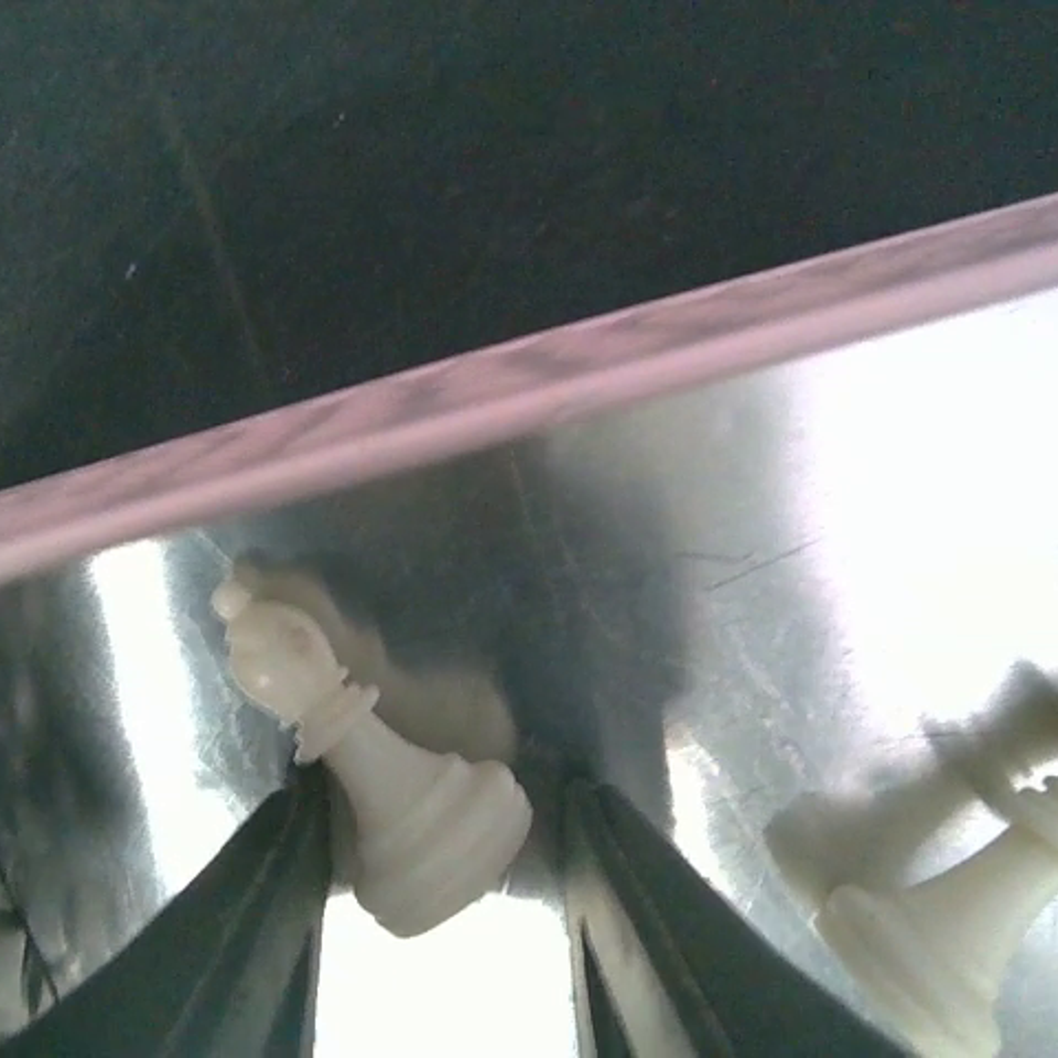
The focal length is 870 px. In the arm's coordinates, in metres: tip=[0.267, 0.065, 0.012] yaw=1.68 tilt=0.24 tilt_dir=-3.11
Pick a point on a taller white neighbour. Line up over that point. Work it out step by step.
Taller white neighbour: pixel (439, 821)
Where the gripper would land: (443, 831)
Error right in the image ≈ -0.001 m
Error up in the image ≈ 0.004 m
Image right, in the arm's axes = (cos(yaw), sin(yaw)) = (cos(1.68), sin(1.68)) = (-0.109, 0.994)
Image up, in the arm's axes = (-sin(yaw), cos(yaw)) = (-0.994, -0.109)
Move = error right * image right + error up * image up = -0.001 * (-0.109, 0.994) + 0.004 * (-0.994, -0.109) = (-0.004, -0.001) m
New position = tip + move = (0.267, 0.065) + (-0.004, -0.001) = (0.263, 0.064) m
Distance to move = sqrt((-0.004)^2 + (-0.001)^2) = 0.004 m
Lined up to begin with (within 0.02 m)? 0.004 < 0.02, so yes
